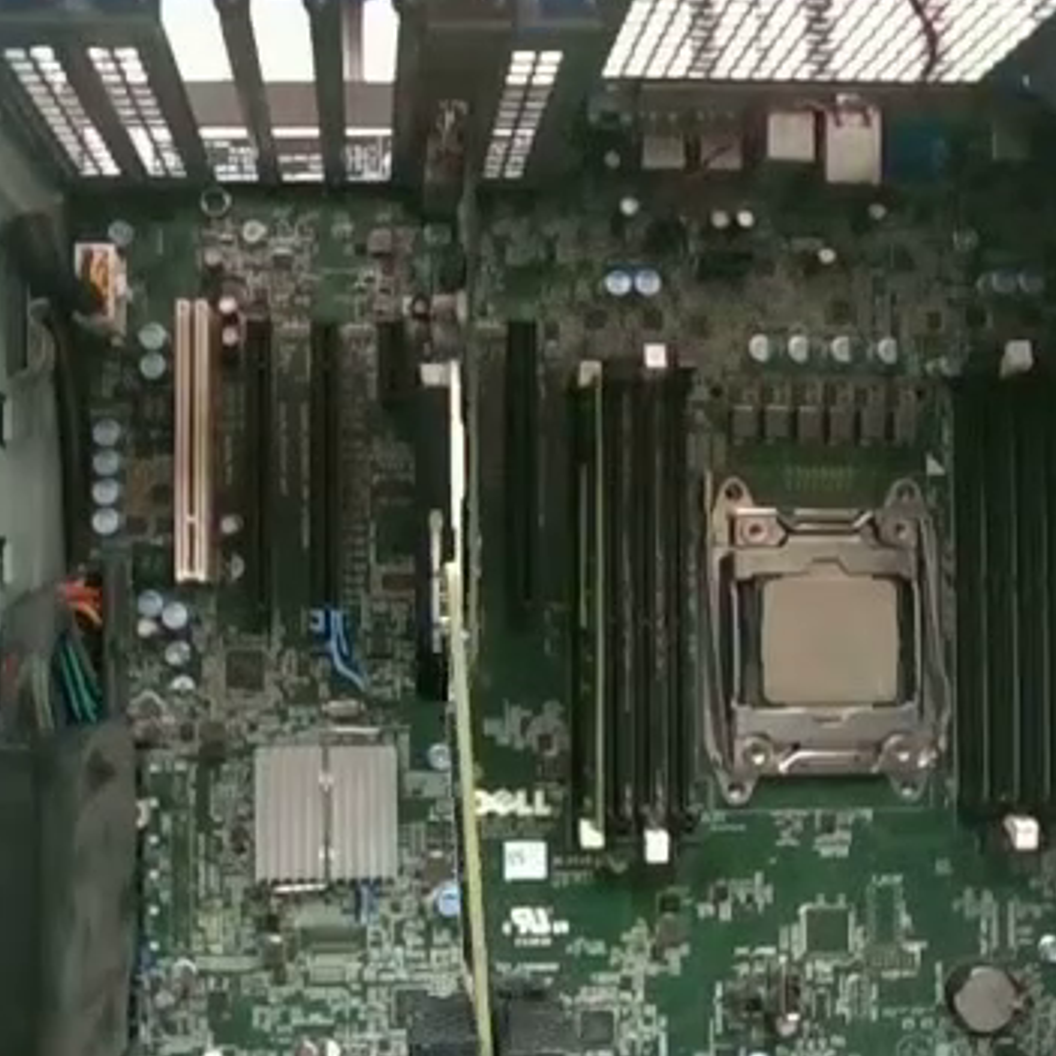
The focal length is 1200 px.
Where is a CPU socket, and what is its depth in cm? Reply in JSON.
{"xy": [825, 609], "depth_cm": 37.3}
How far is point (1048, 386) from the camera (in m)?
0.38
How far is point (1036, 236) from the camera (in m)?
0.38
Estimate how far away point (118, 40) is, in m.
0.28
